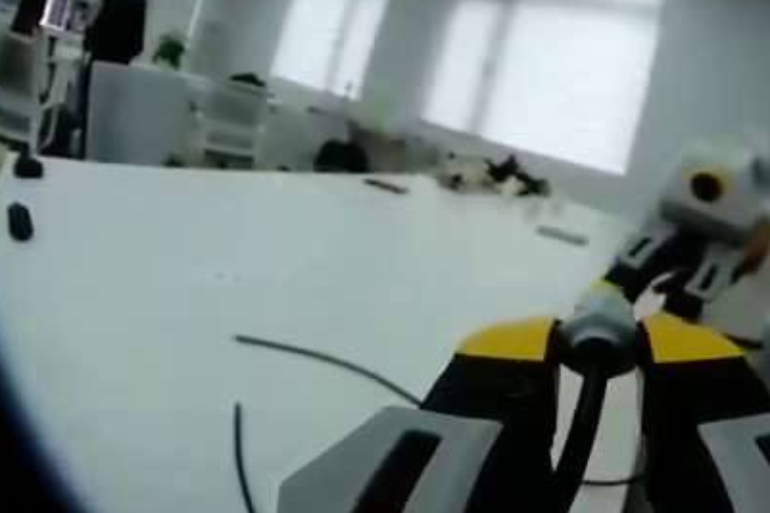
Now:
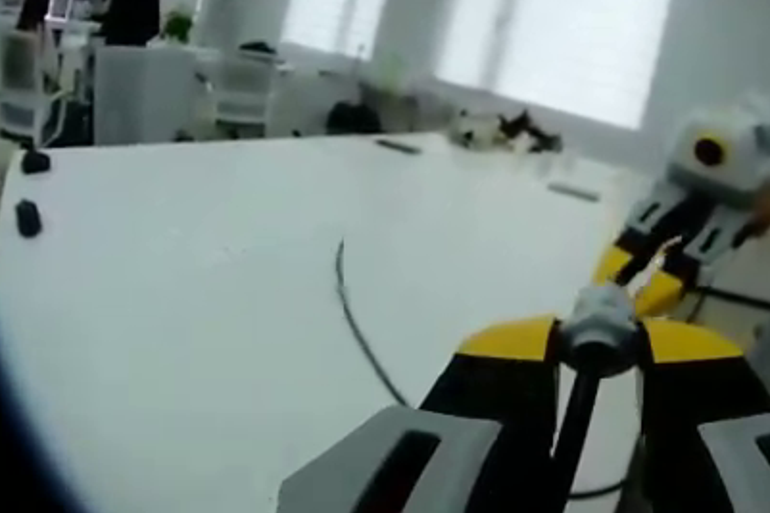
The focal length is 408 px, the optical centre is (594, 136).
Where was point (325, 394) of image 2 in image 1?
[318, 421]
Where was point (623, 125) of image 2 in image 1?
[610, 171]
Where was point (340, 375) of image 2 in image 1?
[333, 403]
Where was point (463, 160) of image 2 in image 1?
[451, 201]
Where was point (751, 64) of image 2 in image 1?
[736, 108]
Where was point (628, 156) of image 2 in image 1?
[615, 201]
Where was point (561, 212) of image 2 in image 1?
[549, 254]
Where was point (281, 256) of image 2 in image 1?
[272, 285]
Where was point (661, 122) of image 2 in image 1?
[648, 167]
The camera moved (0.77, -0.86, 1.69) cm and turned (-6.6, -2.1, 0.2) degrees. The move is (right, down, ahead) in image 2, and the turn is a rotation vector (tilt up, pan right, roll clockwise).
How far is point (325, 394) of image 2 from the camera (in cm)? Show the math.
In image 1: (318, 421)
Lens distortion: too large to triangulate
Depth by eye ~ 27.4 cm
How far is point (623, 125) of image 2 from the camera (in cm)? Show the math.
In image 1: (610, 171)
Lens distortion: small
Without the rotation = (610, 171) rotated by (6.6, 2.1, -0.2) degrees = (625, 124)
Parallax in x = 625 - 623 = 2 px, too small to triangulate
Depth by eye ~ 256.7 cm
